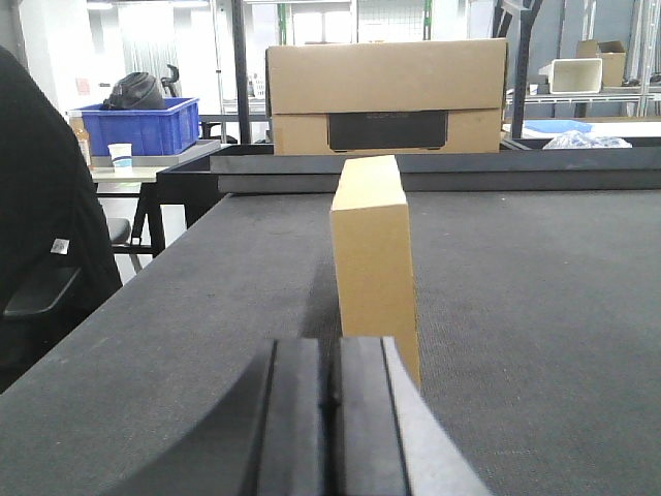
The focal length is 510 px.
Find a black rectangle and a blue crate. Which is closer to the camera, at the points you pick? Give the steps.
Black rectangle: pixel (423, 128), depth ≈ 102.1 cm
Blue crate: pixel (166, 131), depth ≈ 164.6 cm
Compare the depths: 102.1 < 164.6
Closer to the camera: black rectangle
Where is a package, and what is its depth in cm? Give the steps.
Position in the image: (370, 207)
Opposite edges: (337, 275), (412, 269)
Span in the image = sqrt((412 - 337)^2 + (275 - 269)^2) = 75 px
Actual span ≈ 5.2 cm
Distance from the camera = focal length * actual span / span in the image = 510 * 5.2 / 75 = 35.4 cm
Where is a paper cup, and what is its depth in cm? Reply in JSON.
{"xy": [120, 150], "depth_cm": 154.4}
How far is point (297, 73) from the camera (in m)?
0.988
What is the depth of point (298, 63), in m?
0.983
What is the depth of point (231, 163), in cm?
102.8
